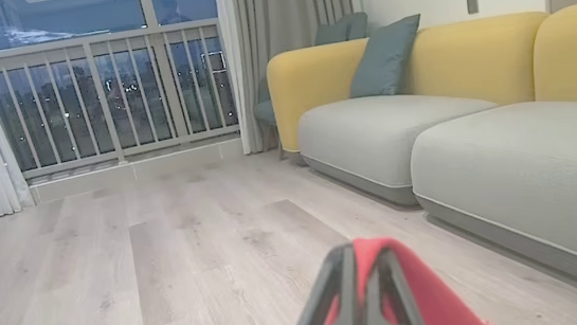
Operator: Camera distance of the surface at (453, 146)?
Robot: 167.8 cm
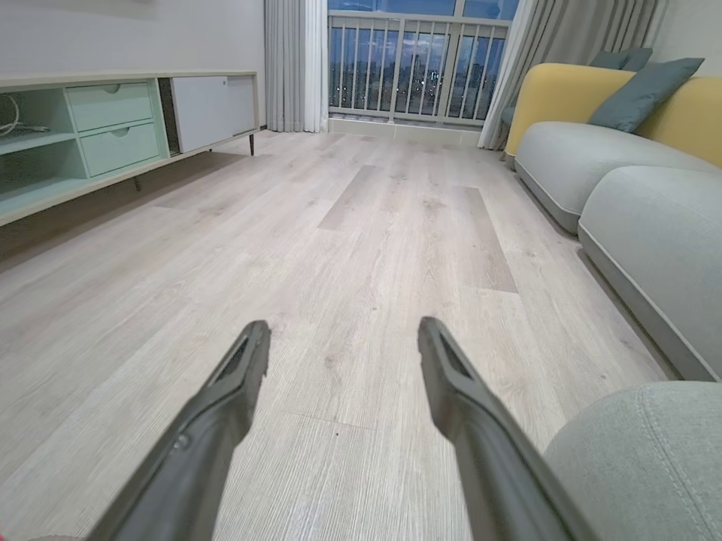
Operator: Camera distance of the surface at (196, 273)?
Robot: 117.5 cm
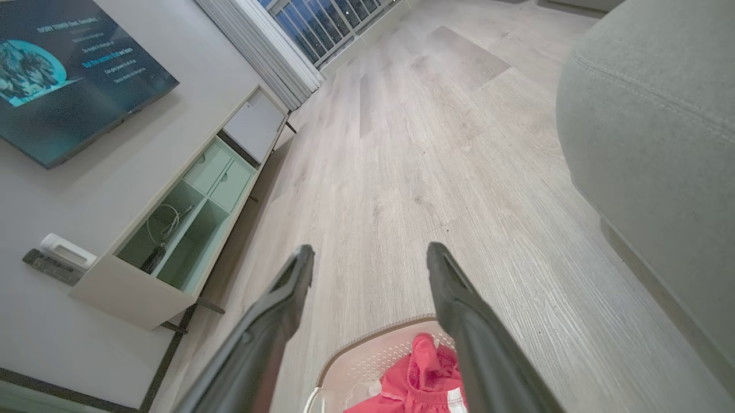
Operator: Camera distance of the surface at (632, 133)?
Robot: 26.6 cm
